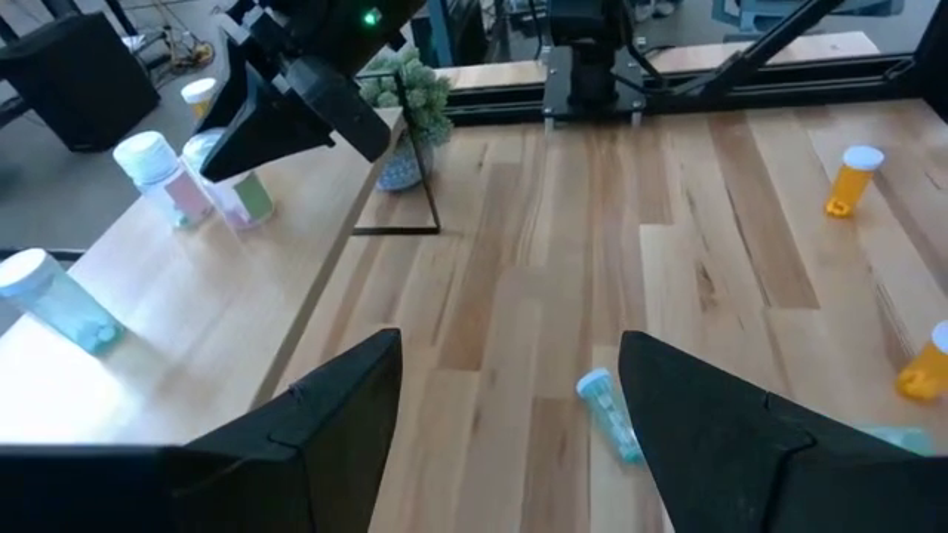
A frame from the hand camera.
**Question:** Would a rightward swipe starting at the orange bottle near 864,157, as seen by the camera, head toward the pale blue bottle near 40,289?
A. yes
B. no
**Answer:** B

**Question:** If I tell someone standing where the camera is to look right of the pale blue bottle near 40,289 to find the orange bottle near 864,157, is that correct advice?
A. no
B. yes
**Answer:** B

